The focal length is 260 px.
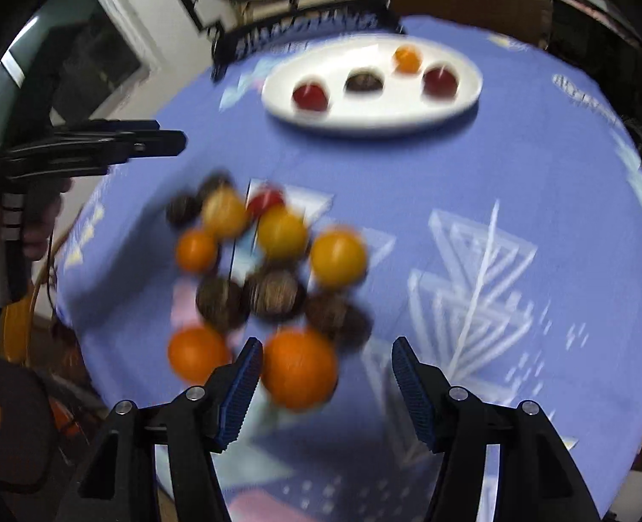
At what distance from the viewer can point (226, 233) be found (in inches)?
7.82

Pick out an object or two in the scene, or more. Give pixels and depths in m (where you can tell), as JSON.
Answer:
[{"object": "biggest orange fruit", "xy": [299, 369], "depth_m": 0.122}, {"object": "white plate", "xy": [370, 113]}]

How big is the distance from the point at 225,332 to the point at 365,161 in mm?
180

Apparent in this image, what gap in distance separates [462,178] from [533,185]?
70mm

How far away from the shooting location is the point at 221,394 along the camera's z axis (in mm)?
74

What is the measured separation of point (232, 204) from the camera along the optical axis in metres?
0.195

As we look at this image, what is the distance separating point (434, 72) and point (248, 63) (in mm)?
403

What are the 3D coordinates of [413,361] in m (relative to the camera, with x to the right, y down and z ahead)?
(0.036, 0.038, 0.092)

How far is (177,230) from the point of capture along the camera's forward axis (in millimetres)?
240

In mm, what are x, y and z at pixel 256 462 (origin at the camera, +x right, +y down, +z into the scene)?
(-44, 131, 130)

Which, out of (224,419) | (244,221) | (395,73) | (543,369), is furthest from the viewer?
(395,73)

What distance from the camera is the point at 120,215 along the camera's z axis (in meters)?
0.294

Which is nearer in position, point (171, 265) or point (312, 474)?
point (312, 474)

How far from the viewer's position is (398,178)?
0.658 feet

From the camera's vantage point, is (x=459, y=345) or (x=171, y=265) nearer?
(x=459, y=345)

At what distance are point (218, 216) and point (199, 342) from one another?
97 mm

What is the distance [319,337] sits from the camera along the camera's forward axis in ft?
0.449

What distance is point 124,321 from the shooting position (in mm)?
210
